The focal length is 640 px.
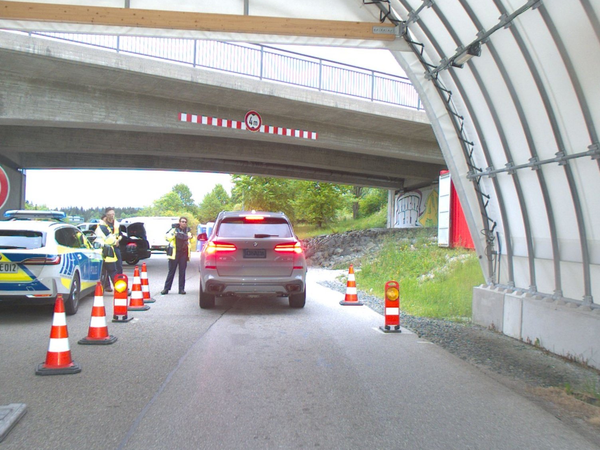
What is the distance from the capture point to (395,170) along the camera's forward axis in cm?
3503

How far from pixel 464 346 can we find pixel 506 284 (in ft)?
8.43

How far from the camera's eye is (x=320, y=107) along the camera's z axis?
934 inches

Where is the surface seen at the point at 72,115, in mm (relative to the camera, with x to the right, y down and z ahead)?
(-7211, -3307, 20234)

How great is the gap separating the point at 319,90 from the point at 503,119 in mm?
14340

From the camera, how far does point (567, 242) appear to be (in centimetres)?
881

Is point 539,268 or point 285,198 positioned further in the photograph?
point 285,198

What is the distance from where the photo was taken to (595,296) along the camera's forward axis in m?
8.55

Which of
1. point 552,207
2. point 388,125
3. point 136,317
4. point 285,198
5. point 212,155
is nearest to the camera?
point 552,207

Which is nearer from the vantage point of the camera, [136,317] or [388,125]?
[136,317]

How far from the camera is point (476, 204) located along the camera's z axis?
440 inches

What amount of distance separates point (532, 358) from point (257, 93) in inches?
612

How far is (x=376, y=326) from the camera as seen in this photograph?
32.6 feet

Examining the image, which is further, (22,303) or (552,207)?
(22,303)

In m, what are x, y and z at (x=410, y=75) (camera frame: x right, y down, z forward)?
(1.88, -2.42, 10.98)

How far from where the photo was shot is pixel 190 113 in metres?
22.5

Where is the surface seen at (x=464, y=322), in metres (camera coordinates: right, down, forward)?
(2.79, 1.57, 11.03)

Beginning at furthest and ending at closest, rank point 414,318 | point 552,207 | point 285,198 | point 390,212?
point 285,198, point 390,212, point 414,318, point 552,207

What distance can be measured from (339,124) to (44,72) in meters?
11.6

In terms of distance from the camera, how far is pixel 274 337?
8856 millimetres

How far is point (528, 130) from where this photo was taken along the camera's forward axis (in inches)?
349

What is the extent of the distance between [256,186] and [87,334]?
139 feet

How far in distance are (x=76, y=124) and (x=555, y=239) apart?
16152 millimetres
